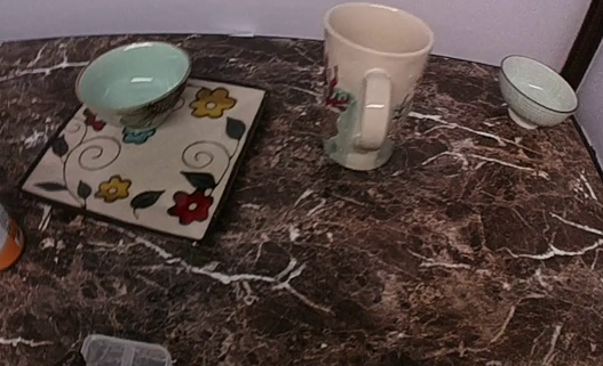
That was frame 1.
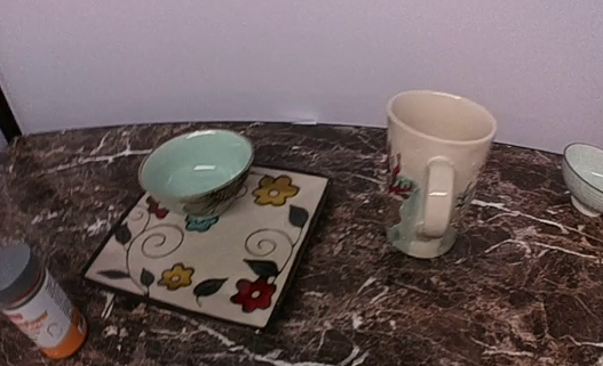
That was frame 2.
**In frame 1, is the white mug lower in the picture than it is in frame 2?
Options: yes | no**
no

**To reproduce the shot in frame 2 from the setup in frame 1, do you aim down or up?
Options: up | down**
up

